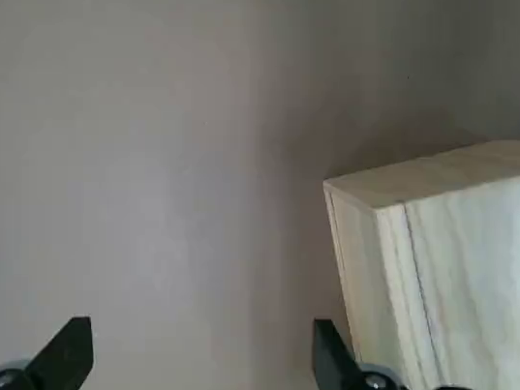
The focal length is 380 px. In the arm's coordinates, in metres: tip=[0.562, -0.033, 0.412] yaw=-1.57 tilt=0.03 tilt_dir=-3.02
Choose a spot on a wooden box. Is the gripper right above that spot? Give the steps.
Wooden box: at (437, 256)
Where the gripper would land: (222, 194)
Offset right in the image ~ 0.209 m
Offset up in the image ~ -0.035 m
Image right, in the arm's axes = (cos(yaw), sin(yaw)) = (cos(-1.57), sin(-1.57)) = (0.001, -1.000)
Image up, in the arm's axes = (-sin(yaw), cos(yaw)) = (1.000, 0.001)
Move = offset right * image right + offset up * image up = 0.209 * (0.001, -1.000) + (-0.035) * (1.000, 0.001) = (-0.035, -0.209) m
Goal = tip + move = (0.562, -0.033) + (-0.035, -0.209) = (0.527, -0.242) m
Length of the move = sqrt((-0.035)**2 + (-0.209)**2) = 0.212 m
Lined up (within 0.02 m)? 0.212 >= 0.02, so no
